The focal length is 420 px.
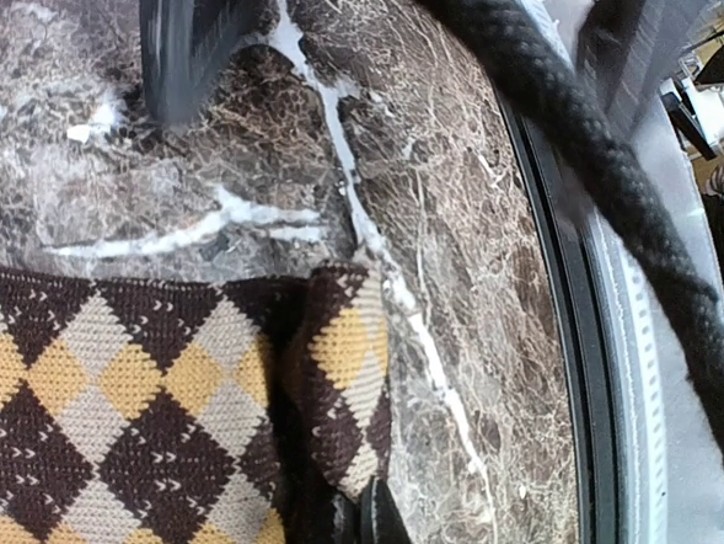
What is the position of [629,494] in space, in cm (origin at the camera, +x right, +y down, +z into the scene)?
(15.5, 12.6, 18.5)

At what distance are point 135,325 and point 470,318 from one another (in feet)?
0.346

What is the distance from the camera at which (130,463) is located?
0.069m

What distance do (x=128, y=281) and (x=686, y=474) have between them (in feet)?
1.289

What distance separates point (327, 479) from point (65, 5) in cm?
14.8

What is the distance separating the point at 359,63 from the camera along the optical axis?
143mm

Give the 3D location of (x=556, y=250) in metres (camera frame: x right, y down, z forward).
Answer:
(0.092, -0.010, 0.185)

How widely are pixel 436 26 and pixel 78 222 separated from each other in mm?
180

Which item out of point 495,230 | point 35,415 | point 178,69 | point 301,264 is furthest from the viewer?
point 495,230

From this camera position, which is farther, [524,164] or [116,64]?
[524,164]

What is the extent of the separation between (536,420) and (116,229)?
0.157 meters

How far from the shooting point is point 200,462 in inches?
3.02

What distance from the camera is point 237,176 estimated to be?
0.107 meters

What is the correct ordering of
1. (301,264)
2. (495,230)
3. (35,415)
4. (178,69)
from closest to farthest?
1. (35,415)
2. (178,69)
3. (301,264)
4. (495,230)

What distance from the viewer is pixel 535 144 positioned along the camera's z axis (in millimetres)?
201

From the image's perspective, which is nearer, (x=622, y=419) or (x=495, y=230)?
(x=495, y=230)

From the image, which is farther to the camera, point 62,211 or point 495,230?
point 495,230

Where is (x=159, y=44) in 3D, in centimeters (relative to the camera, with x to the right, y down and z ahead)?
(-4.4, -5.0, 7.6)

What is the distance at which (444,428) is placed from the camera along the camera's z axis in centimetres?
12.5

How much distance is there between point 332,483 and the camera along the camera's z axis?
0.082 metres

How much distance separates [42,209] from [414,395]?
0.367 ft

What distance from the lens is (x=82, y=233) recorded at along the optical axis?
82 mm

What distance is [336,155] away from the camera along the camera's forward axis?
12.7 cm
